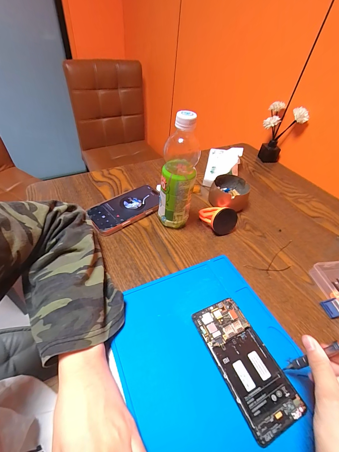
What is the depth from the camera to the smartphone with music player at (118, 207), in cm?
45.8
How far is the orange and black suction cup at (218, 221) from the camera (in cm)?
43.7
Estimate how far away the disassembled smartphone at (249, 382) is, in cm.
27.8
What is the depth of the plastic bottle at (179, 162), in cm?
38.6
